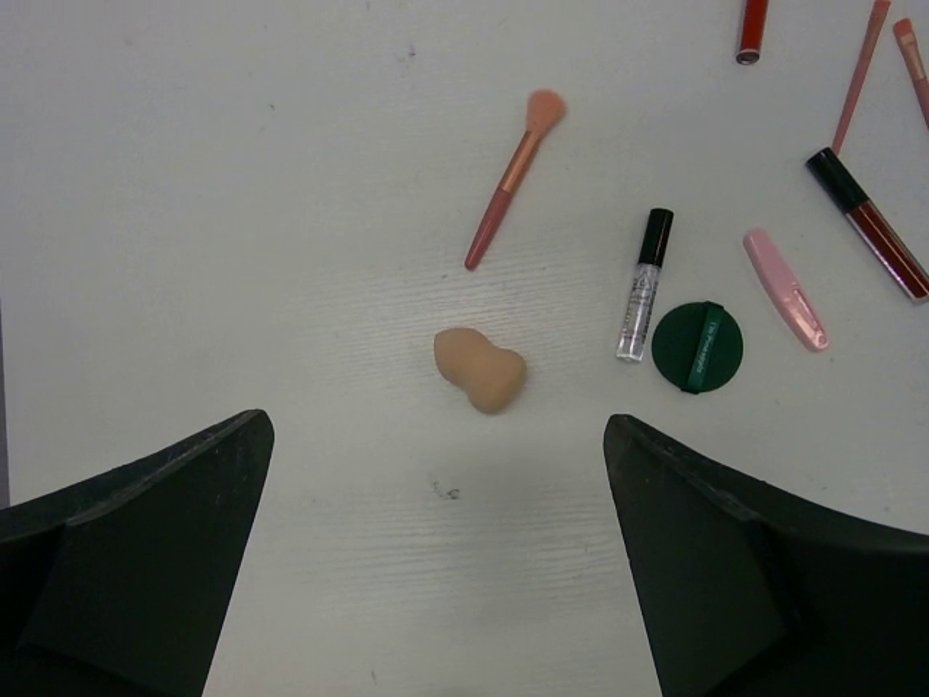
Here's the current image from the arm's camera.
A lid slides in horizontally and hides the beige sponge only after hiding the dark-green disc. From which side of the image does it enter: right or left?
right
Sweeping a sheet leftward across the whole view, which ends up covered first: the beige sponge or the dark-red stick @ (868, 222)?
the dark-red stick
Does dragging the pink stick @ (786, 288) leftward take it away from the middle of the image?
no
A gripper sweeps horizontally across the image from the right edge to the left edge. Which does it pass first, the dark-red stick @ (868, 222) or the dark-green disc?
the dark-red stick
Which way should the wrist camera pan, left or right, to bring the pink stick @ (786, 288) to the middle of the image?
right
